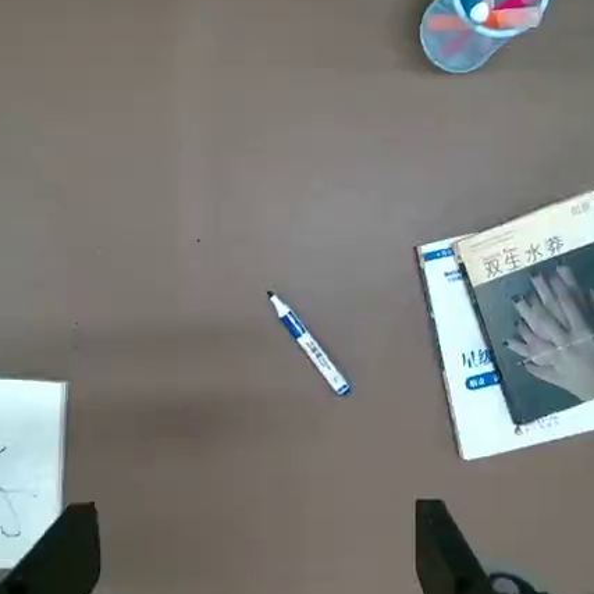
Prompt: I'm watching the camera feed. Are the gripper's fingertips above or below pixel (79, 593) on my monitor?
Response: above

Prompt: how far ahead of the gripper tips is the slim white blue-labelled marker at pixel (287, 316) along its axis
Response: 0.410 meters

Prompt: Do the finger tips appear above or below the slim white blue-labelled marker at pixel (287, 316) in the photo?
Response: below

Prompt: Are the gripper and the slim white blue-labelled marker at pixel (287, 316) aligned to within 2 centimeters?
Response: yes

